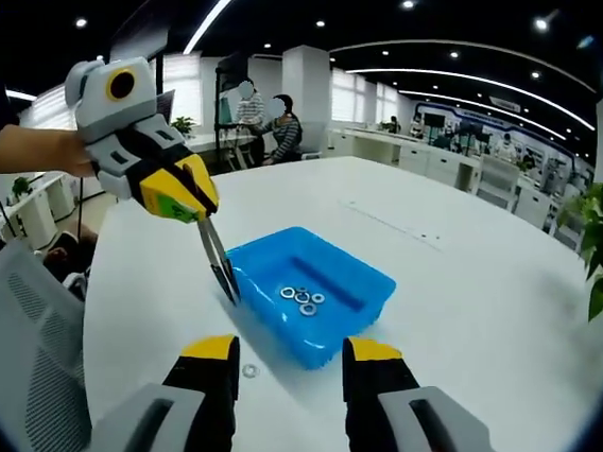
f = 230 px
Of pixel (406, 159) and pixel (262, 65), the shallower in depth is pixel (406, 159).
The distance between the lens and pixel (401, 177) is 0.85m.
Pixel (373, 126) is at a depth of 5.25m.
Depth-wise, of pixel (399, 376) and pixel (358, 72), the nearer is pixel (399, 376).
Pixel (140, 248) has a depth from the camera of 0.34m.
